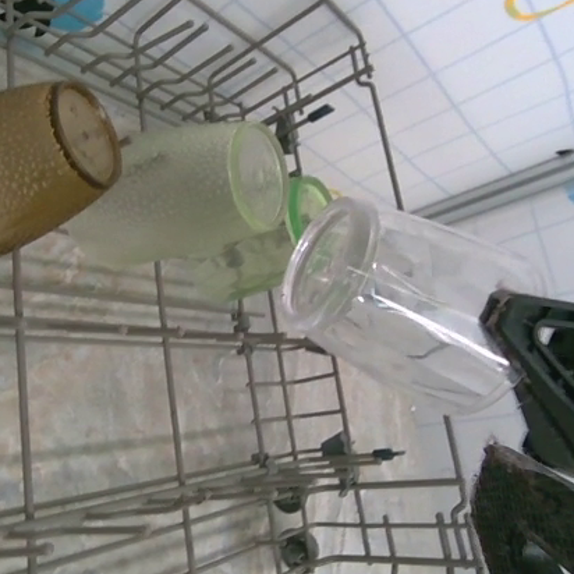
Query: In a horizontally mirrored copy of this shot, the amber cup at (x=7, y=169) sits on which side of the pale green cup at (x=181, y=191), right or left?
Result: right
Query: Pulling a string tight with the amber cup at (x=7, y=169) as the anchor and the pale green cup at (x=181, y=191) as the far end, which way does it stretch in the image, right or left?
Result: right
